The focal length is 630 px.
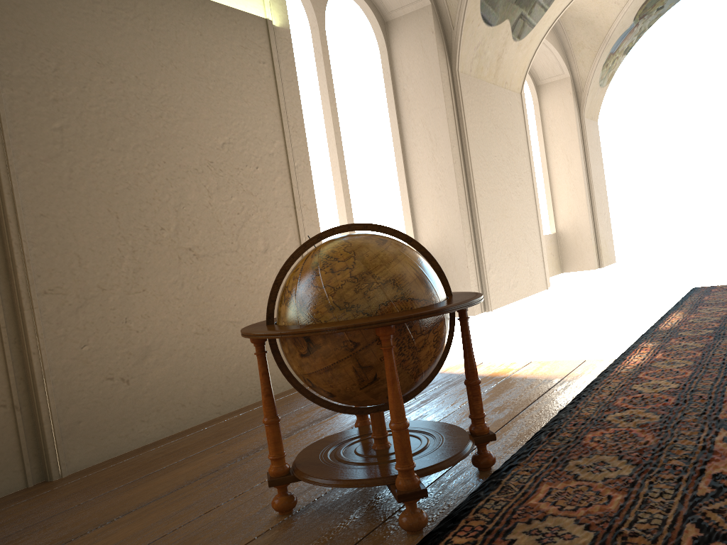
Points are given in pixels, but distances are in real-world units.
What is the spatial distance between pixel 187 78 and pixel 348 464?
4211 millimetres

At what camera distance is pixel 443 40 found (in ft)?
34.9

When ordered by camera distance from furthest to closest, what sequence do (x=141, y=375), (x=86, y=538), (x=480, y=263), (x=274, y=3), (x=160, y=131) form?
1. (x=480, y=263)
2. (x=274, y=3)
3. (x=160, y=131)
4. (x=141, y=375)
5. (x=86, y=538)

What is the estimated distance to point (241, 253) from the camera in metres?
6.22

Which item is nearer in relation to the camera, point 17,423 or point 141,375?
point 17,423

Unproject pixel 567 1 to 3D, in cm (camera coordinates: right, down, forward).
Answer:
(423, -588, 1305)

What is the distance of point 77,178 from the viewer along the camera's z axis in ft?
16.0

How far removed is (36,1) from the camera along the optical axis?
4738 mm

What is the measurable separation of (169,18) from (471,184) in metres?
6.29

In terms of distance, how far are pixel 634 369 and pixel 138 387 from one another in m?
4.06

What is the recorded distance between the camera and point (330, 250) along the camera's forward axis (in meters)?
3.10

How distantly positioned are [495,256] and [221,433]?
7363 mm

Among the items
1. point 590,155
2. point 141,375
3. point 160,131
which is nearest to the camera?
point 141,375

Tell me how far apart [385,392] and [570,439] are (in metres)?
1.31

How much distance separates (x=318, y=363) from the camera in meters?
2.99

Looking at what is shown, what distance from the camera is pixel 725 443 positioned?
10.7 feet

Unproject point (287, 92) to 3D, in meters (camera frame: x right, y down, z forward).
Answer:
(-0.86, -2.20, 7.18)

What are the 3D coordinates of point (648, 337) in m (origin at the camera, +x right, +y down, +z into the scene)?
(2.90, 0.53, 6.40)

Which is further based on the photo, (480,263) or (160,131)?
(480,263)

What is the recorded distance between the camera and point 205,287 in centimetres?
581

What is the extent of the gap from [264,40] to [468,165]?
197 inches

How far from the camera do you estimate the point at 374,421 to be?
10.9 feet

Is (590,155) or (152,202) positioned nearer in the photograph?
(152,202)
